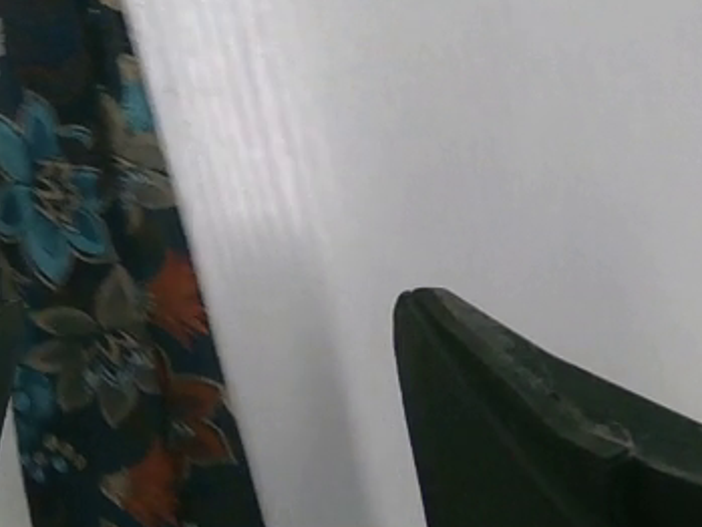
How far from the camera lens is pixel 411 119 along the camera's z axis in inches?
8.60

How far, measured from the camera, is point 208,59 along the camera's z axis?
0.676 ft

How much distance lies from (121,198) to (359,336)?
0.221ft

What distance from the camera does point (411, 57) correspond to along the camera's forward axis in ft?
0.71

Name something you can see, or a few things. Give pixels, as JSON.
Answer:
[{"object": "tie", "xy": [67, 224]}]

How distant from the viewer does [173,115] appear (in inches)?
8.07

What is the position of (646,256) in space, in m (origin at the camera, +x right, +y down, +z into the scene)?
(0.074, -0.002, 0.234)

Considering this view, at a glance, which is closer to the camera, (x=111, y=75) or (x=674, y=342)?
(x=111, y=75)

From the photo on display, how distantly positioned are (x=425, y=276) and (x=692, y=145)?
7.8cm

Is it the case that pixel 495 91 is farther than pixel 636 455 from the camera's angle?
Yes

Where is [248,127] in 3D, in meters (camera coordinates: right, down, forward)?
(-0.025, -0.033, 0.209)

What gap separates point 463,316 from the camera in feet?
0.43

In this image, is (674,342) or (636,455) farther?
(674,342)

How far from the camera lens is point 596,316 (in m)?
0.23

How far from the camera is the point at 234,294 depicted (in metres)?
0.21

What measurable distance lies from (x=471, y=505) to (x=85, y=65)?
130 mm

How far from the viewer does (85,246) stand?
0.614 feet
